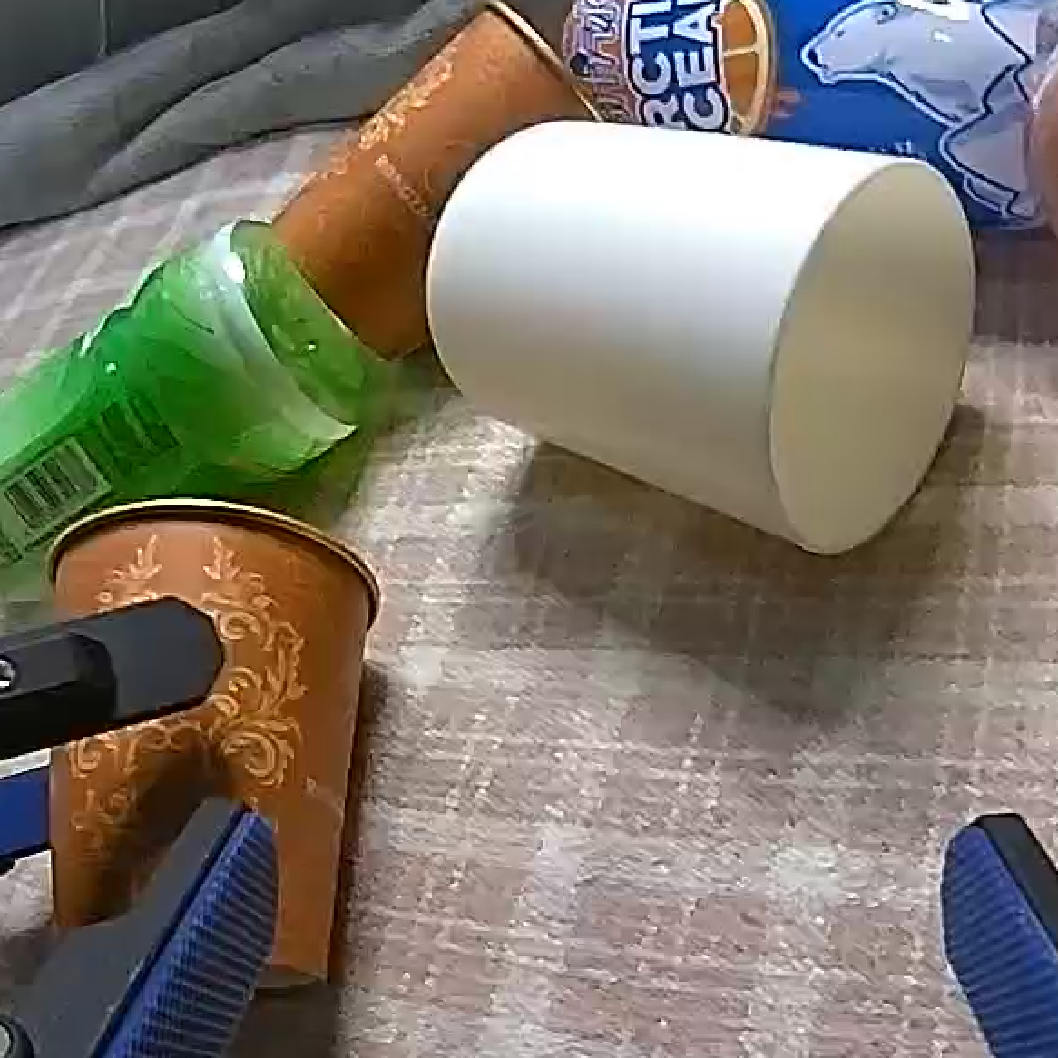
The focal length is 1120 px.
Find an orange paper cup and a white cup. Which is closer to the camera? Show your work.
Orange paper cup: at (354, 227), depth ~ 26.8 cm
White cup: at (728, 318), depth ~ 17.4 cm
Comparison: 17.4 < 26.8
Answer: white cup
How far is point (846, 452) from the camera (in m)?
0.20
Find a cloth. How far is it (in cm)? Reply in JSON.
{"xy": [706, 761], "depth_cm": 20.5}
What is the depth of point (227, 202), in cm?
40.8
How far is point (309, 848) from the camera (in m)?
0.20
